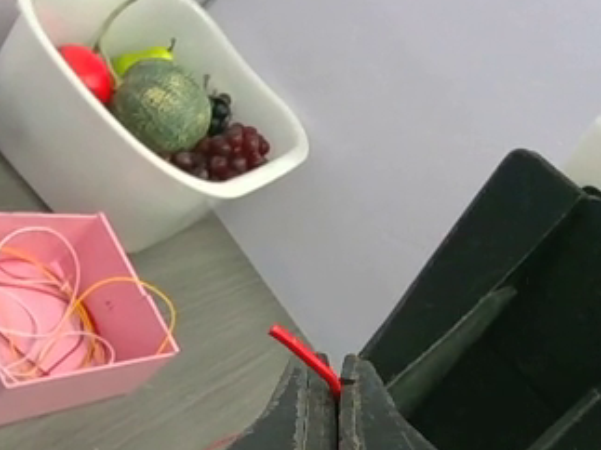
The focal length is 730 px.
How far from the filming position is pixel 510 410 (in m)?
0.190

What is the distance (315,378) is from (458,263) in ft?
0.238

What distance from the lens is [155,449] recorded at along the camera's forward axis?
63.7 cm

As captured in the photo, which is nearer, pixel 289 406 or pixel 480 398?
pixel 289 406

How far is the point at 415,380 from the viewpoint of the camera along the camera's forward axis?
0.182m

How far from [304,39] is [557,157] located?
1.138ft

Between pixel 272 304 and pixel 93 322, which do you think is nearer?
pixel 93 322

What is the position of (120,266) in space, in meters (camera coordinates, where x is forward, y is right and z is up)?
(0.654, -0.158, -0.038)

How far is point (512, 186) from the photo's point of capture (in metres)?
0.186

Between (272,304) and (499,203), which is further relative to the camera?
(272,304)

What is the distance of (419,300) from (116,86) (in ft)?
2.397

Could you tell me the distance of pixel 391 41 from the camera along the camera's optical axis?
0.887 meters

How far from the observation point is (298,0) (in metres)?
0.935

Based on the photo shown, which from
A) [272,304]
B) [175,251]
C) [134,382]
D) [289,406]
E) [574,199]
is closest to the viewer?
[289,406]

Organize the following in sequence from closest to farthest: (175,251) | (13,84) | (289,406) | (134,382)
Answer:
1. (289,406)
2. (134,382)
3. (13,84)
4. (175,251)

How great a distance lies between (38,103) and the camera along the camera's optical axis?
2.254ft

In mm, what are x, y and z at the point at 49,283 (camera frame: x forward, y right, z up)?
(668, -225, -54)

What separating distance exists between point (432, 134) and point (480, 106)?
0.066m

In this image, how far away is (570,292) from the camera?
0.606ft

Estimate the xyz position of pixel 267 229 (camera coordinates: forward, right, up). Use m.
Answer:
(0.989, -0.044, -0.008)

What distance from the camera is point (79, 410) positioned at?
0.610 meters

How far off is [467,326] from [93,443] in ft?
1.605

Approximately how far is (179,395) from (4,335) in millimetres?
176
